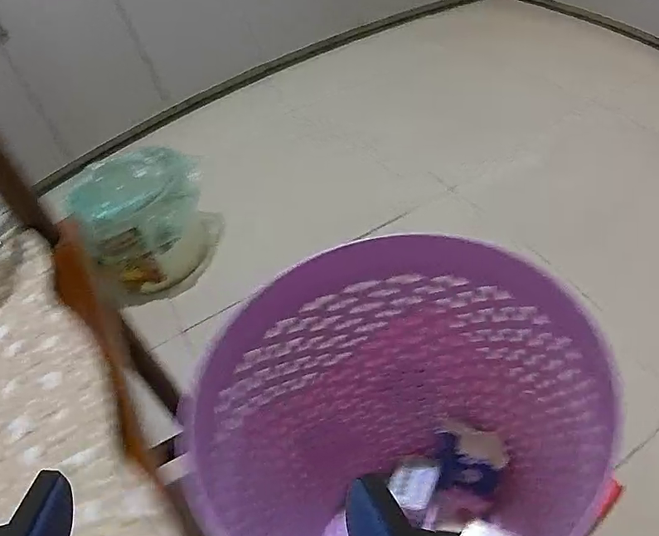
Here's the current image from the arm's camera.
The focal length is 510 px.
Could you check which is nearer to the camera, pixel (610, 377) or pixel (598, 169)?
pixel (610, 377)
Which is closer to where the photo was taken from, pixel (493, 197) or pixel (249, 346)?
pixel (249, 346)
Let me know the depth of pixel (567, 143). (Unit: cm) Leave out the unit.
106
